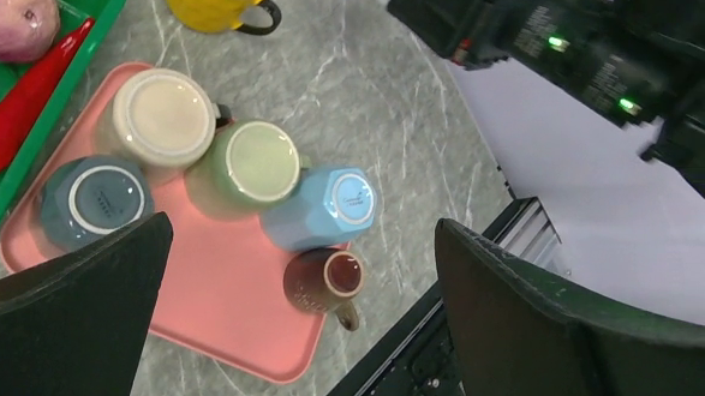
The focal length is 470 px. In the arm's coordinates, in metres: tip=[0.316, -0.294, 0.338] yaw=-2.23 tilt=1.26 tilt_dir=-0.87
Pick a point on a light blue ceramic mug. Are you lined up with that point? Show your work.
Light blue ceramic mug: pixel (329, 208)
Going straight down, the gripper lands at: (107, 284)
Offset right in the picture ~ 0.155 m
Offset up in the picture ~ 0.068 m
Picture right, in the arm's axes = (cos(yaw), sin(yaw)) = (cos(-2.23), sin(-2.23)) = (-0.612, -0.790)
Picture up, in the arm's axes = (-sin(yaw), cos(yaw)) = (0.790, -0.612)
Move = offset right * picture right + offset up * picture up = 0.155 * (-0.612, -0.790) + 0.068 * (0.790, -0.612) = (-0.041, -0.164) m
Target = tip + move = (0.316, -0.294) + (-0.041, -0.164) = (0.275, -0.458) m
Length of the move = sqrt((-0.041)**2 + (-0.164)**2) = 0.169 m
Lined up (within 0.02 m)? 0.169 >= 0.02, so no
